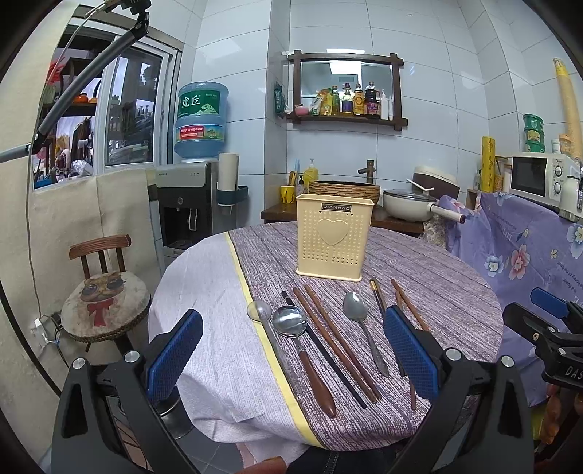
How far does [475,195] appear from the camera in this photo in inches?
42.32

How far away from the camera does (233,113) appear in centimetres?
101.2

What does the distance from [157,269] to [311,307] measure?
1006 millimetres

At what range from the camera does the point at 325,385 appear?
0.202 meters

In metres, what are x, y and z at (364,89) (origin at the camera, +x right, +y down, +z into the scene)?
(0.461, -0.989, 1.114)

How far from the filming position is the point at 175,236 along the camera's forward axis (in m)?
1.031

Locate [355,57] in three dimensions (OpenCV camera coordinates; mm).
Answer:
(414, -1222, 1031)

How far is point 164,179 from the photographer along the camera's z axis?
0.901 metres

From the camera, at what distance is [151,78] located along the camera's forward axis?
766 mm

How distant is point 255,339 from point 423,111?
1.580 meters

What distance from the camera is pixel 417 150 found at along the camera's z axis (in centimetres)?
119.2

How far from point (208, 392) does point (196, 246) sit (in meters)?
0.460

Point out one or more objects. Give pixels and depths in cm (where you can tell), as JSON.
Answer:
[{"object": "wooden chair", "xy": [104, 288], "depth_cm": 50.2}, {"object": "wall shelf", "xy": [346, 119], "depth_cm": 118.4}, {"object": "microwave", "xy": [536, 181]}, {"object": "blue water jug", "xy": [201, 120]}, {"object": "dispenser", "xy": [182, 204], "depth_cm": 93.0}, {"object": "desk", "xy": [204, 292], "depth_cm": 36.9}]

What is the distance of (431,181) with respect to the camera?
1014 mm

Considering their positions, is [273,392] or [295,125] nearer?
[273,392]

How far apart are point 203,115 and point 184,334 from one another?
1.039m

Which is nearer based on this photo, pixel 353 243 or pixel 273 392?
pixel 273 392

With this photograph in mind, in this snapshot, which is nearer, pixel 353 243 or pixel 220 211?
pixel 353 243
